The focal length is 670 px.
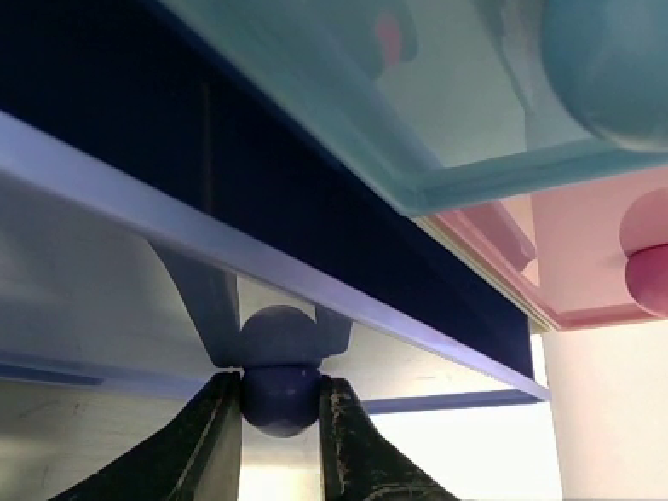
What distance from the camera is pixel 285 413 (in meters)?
0.138

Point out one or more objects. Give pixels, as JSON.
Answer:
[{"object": "wide bottom drawer", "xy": [28, 133]}]

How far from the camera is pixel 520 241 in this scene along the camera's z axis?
0.503 ft

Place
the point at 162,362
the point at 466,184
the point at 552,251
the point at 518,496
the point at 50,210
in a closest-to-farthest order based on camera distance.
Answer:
1. the point at 50,210
2. the point at 466,184
3. the point at 162,362
4. the point at 552,251
5. the point at 518,496

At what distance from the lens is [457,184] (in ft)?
0.367

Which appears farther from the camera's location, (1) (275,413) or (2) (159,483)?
(1) (275,413)

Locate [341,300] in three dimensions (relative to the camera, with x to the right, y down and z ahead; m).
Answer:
(0.001, 0.008, 0.104)

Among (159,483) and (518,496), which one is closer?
(159,483)

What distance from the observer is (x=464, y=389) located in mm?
194

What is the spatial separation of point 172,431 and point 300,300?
0.030m

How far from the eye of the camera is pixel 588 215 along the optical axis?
0.140 meters

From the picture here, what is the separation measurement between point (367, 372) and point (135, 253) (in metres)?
0.089

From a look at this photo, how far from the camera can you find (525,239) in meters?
0.152

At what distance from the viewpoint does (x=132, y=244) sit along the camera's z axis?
0.075 metres

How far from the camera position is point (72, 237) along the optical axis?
0.234ft

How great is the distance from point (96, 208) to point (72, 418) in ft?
0.286

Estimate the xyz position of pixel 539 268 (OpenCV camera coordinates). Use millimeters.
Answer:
(51, 5, 170)
